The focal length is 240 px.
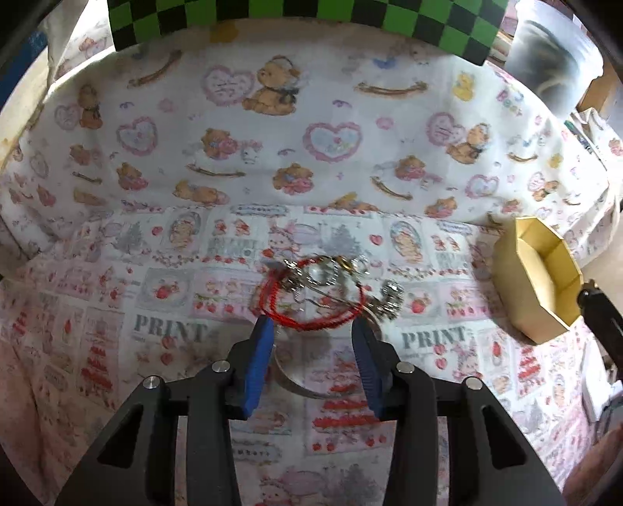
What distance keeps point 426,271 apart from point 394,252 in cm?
2.9

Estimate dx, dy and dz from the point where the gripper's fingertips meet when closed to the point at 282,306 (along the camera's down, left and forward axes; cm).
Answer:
(-0.6, 1.7, 1.4)

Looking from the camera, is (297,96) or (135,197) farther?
(135,197)

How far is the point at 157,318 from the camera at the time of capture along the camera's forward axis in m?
0.128

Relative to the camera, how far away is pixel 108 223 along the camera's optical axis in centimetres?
16.4

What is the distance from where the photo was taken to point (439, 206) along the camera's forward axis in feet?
0.601

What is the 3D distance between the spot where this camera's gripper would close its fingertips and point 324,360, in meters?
0.025

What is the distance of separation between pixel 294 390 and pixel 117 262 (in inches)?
6.40

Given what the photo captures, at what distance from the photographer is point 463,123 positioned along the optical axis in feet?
0.363

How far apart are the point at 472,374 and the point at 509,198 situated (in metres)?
0.164

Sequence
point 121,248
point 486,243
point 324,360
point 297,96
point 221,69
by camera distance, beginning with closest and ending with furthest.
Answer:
point 221,69
point 297,96
point 324,360
point 121,248
point 486,243

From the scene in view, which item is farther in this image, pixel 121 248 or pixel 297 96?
pixel 121 248

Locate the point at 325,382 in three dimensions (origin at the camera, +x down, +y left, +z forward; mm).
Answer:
(70, -9, 124)

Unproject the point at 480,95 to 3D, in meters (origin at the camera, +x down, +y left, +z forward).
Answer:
(-0.099, -0.102, 0.090)

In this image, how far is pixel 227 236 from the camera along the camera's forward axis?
0.537 feet

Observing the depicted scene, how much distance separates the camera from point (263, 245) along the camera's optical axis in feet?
0.537

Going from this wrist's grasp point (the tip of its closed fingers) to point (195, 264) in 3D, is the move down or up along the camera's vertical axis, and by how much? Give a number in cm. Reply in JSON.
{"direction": "up", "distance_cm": 3.1}

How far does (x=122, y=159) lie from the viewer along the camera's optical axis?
0.125 metres

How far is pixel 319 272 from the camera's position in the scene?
0.159m

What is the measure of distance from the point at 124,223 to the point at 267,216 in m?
0.134

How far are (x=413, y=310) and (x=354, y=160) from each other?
0.362 ft

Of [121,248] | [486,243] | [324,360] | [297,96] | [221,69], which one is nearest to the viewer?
[221,69]

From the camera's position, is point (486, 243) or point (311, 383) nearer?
point (311, 383)

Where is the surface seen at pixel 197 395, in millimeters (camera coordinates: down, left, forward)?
(43, 36, 62)

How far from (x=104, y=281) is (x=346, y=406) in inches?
7.67

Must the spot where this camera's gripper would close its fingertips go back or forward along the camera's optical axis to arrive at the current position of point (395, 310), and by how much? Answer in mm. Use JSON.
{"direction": "forward", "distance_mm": 21}

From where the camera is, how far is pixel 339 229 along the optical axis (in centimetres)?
17.8
